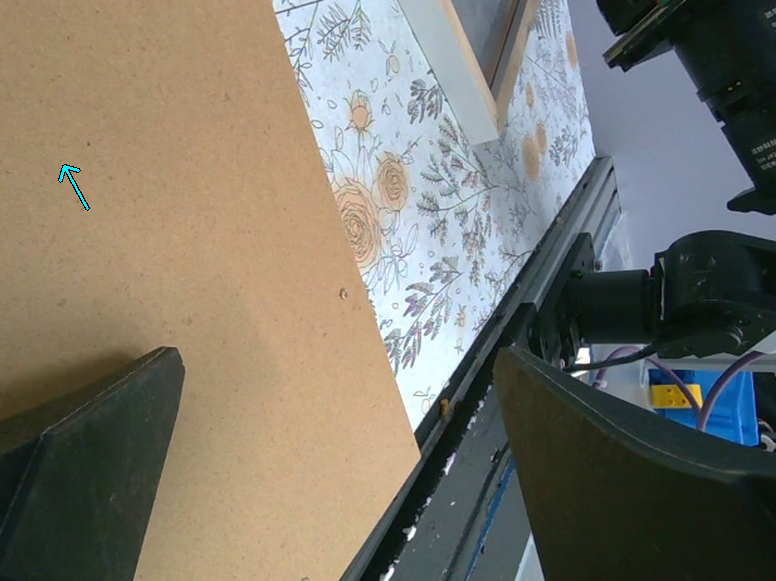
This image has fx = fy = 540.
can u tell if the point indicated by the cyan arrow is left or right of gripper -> Left, judging by the image.
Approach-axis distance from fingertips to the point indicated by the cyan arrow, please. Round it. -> About 3 cm along the axis.
